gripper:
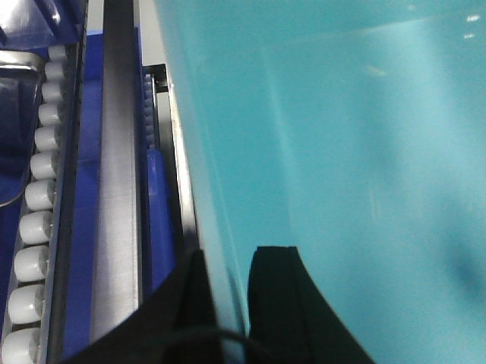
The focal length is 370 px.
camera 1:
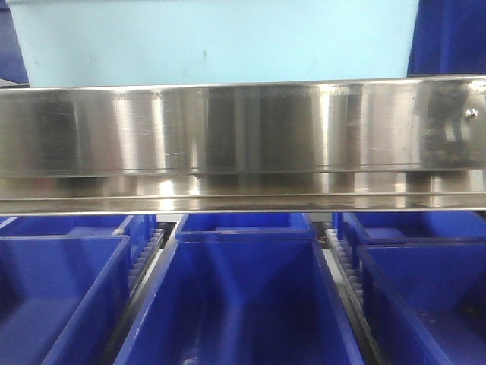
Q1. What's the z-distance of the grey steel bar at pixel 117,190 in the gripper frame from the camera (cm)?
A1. 32.8cm

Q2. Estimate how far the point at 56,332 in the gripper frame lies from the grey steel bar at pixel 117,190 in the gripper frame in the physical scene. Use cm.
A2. 12.7cm

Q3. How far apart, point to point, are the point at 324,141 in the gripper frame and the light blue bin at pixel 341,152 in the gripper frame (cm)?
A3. 1.1cm

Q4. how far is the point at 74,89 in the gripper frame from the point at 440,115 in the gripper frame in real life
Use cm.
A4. 39.2cm

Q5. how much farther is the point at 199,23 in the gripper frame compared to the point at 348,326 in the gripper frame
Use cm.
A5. 4.8cm

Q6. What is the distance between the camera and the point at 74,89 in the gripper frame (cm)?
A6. 44.8cm

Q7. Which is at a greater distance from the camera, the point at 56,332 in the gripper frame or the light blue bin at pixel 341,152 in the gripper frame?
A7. the point at 56,332 in the gripper frame

